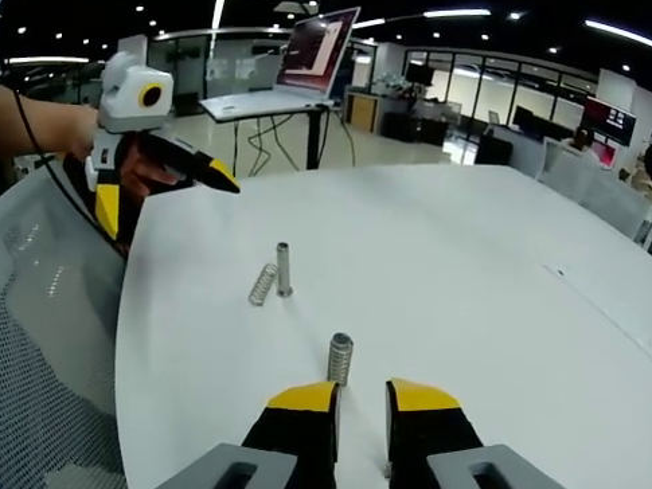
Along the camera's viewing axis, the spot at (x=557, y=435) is 13.8 centimeters out.
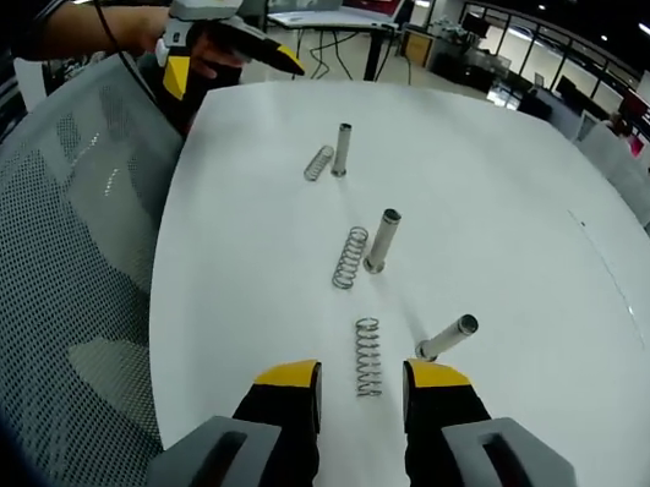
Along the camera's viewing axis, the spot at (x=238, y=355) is 14.9 centimeters out.
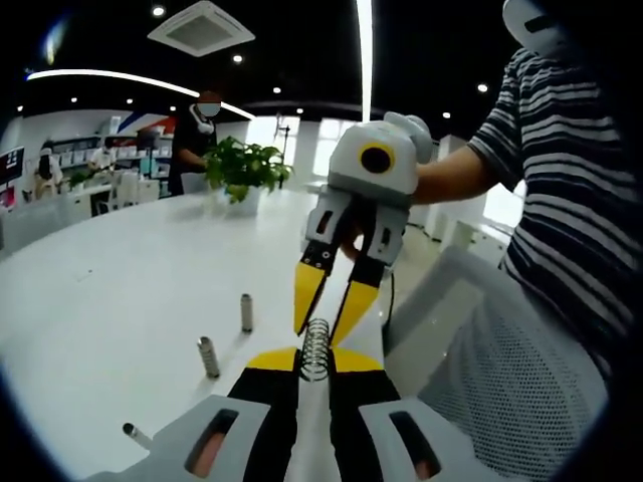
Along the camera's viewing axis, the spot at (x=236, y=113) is 445.0 centimeters out.
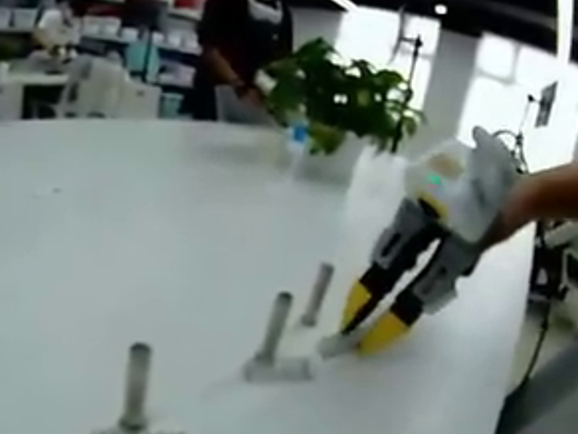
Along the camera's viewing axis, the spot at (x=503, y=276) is 67.8 centimeters out.
